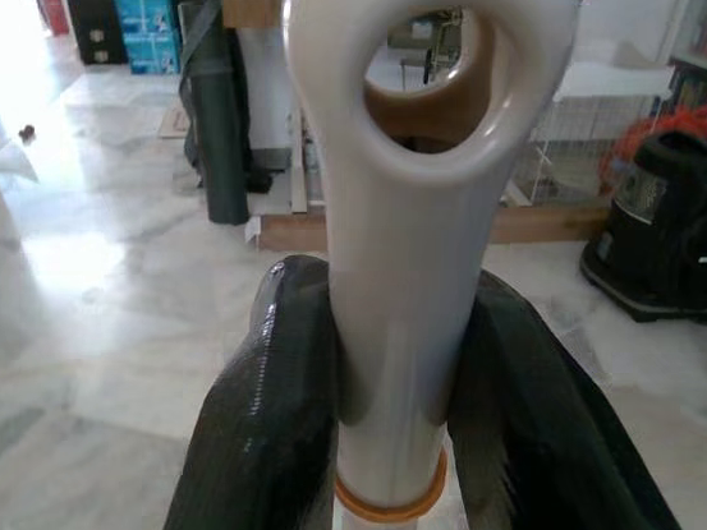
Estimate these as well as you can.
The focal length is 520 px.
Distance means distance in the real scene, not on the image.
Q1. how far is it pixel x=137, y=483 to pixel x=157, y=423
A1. Straight line: 114 millimeters.

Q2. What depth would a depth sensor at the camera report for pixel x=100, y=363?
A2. 1076 millimeters from the camera.

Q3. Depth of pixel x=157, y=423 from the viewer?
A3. Somewhere near 964 millimeters.

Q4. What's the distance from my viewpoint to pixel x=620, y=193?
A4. Depth: 1266 millimeters.

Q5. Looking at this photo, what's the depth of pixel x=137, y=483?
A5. Somewhere near 876 millimeters.

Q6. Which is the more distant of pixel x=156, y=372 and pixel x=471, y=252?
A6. pixel x=156, y=372

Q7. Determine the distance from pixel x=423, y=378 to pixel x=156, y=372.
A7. roughly 1084 millimeters

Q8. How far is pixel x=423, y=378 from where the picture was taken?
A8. I'd say 77 millimeters.

